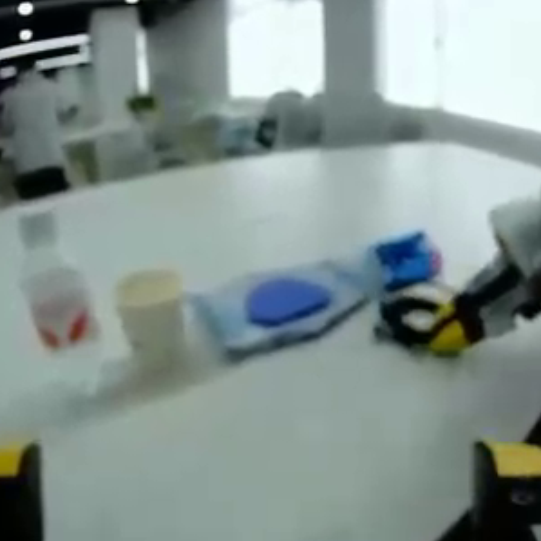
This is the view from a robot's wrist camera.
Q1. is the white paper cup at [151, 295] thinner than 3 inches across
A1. Yep.

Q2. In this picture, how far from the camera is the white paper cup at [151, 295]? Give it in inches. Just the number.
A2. 13.5

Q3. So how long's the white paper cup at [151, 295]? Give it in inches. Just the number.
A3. 3.8

